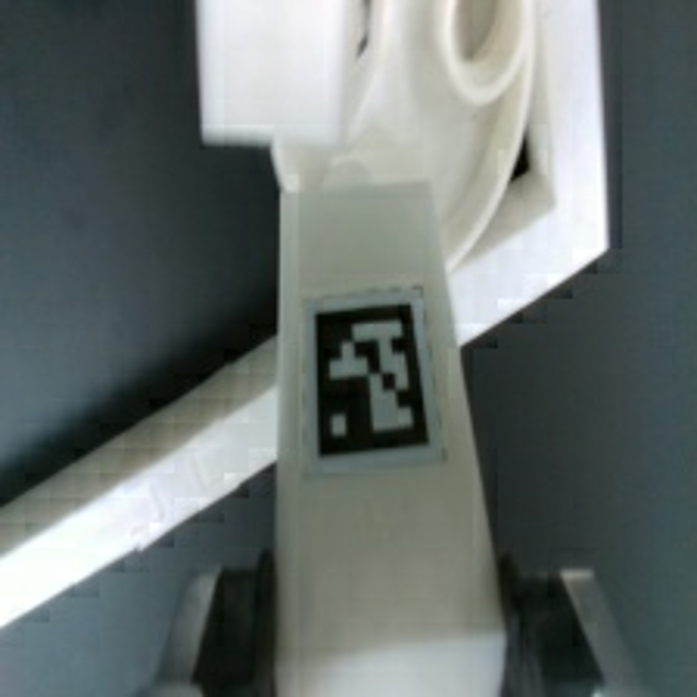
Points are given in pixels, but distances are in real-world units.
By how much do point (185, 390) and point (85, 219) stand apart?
0.204 feet

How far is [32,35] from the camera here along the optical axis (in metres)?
0.199

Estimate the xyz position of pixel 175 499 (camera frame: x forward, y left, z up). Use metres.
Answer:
(0.225, 0.081, -0.040)

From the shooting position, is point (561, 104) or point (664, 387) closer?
point (561, 104)

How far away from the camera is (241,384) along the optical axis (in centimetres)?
22.7

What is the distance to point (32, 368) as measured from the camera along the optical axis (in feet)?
0.776

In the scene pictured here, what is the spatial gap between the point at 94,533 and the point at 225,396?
0.230 ft

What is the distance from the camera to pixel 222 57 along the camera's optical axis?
117 mm

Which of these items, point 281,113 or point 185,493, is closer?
point 281,113

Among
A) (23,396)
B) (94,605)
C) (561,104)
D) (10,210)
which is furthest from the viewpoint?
(94,605)

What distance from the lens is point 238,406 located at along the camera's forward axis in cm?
21.8

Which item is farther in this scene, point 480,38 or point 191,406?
point 191,406

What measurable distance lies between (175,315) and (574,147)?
179mm

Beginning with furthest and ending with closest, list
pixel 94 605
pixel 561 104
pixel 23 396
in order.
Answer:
1. pixel 94 605
2. pixel 23 396
3. pixel 561 104

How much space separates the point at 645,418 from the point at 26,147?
1.017 feet

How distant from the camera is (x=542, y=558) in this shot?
28.8cm

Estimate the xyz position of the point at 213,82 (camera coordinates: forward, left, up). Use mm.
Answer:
(118, 34, 35)

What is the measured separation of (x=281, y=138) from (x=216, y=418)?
0.386ft

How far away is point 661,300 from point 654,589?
113 millimetres

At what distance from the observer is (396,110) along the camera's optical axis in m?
0.208

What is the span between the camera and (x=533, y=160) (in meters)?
0.203

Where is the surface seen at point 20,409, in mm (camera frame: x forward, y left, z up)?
(242, 163, -18)

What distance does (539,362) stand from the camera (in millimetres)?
253
